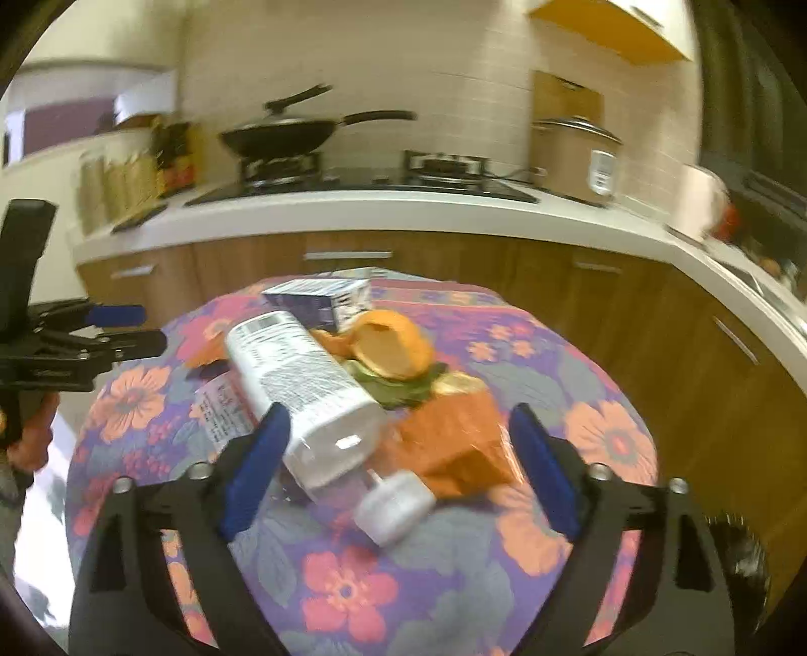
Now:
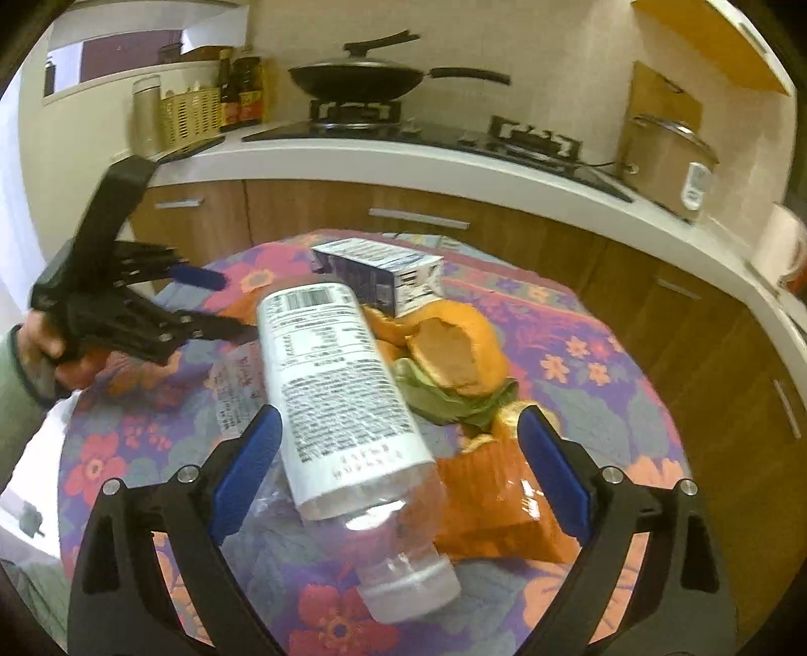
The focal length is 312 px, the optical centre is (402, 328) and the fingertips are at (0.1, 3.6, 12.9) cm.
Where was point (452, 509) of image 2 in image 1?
[410, 456]
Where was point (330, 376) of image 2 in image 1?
[292, 365]
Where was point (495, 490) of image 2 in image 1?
[439, 434]
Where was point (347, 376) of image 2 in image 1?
[304, 363]
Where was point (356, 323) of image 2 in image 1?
[302, 332]
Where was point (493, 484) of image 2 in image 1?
[435, 429]
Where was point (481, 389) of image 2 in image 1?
[414, 370]
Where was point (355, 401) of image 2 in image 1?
[313, 376]
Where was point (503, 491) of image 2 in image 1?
[444, 433]
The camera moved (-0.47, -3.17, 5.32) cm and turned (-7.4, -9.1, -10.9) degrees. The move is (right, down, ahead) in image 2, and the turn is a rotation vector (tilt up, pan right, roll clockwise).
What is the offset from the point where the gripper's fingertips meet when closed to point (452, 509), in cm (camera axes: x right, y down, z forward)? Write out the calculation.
Same point in image 1: (410, 456)
Lens distortion: too large to triangulate
Estimated depth ≈ 13.2 cm
Right of the camera ≈ 2.4 cm
Down from the camera ≈ 8.9 cm
Offset = (right, down, depth) − fingertips = (2.4, 8.9, 13.2) − (0.1, 3.6, 12.9) = (2.3, 5.3, 0.3) cm
Would closing now pinch that exact spot? no
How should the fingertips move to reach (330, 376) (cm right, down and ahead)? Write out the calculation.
Same point in image 1: (292, 365)
Lens distortion: small
Without the rotation = (292, 365) rotated by (7.4, 9.1, 10.9) degrees = (344, 308)
Disparity in y = 308 − 376 = -68 px
Pixels from centre = 308 − 328 = -20 px
Depth = (focal length × move down − pixels from centre × move ahead) ÷ disparity = (312 × (-3.17) − (-20) × 5.32) ÷ (-68) = (-989.04 − (-106.4)) ÷ (-68) = -882.64 ÷ (-68) = 13.0 cm
Right of the camera = (x − centre x) × depth ÷ focal length = (330 − 402) × 13.0 ÷ 312 = -3.0 cm
Down from the camera = (y − centre y) × depth ÷ focal length = (376 − 328) × 13.0 ÷ 312 = 2.0 cm
Offset = (right, down, depth) − fingertips = (-3.0, 2.0, 13.0) − (0.1, 3.6, 12.9) = (-3.1, -1.6, 0.1) cm
Would closing now pinch that exact spot? maybe
